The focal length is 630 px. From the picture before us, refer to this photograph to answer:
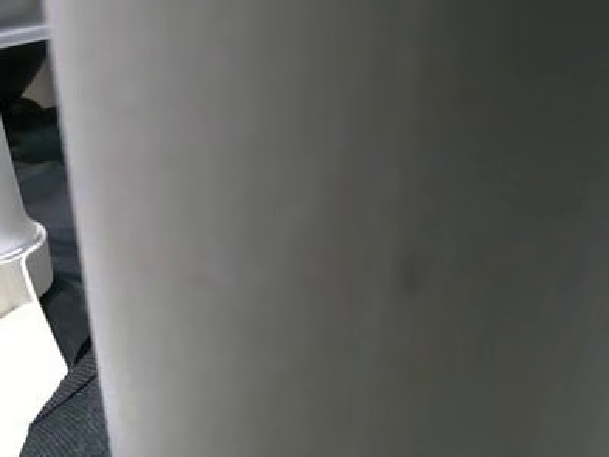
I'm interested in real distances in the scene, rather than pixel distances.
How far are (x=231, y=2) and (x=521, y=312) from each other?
0.096ft

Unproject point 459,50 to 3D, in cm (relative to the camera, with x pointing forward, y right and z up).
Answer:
(3.8, 0.9, 1.1)

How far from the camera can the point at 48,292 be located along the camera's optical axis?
1.010 feet

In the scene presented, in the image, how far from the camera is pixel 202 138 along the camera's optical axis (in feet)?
0.141

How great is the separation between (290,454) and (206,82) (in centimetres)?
3.1

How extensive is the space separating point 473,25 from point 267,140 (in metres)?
0.014

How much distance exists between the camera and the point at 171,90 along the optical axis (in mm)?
42

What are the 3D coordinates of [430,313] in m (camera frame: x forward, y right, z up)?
(0.046, 0.009, -0.006)

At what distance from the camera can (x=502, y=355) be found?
48mm

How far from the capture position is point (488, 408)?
50mm

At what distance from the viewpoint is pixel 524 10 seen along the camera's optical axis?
3.7cm

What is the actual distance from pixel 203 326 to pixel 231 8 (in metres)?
0.024

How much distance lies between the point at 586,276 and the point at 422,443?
1.8 cm

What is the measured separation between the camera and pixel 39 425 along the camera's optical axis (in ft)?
0.230

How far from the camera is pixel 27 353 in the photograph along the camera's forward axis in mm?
256

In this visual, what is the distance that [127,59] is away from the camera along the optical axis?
4.3cm

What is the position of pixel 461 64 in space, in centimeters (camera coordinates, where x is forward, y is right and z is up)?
(3.9, 0.9, 1.0)
